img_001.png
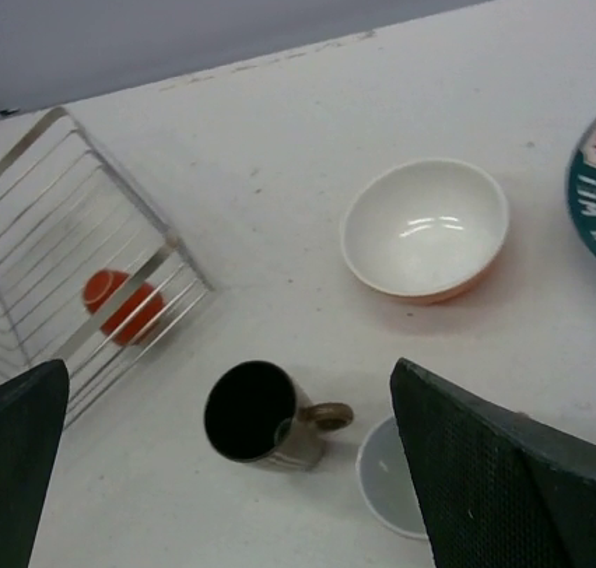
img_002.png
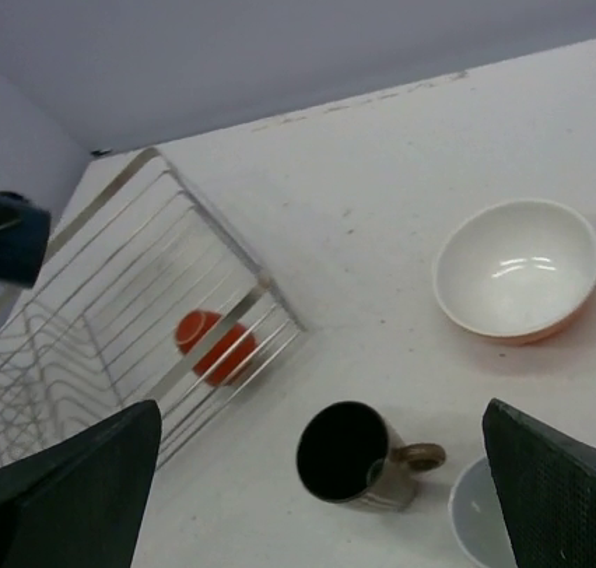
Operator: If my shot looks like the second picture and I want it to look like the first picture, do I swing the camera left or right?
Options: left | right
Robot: right
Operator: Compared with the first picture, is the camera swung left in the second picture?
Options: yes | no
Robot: yes
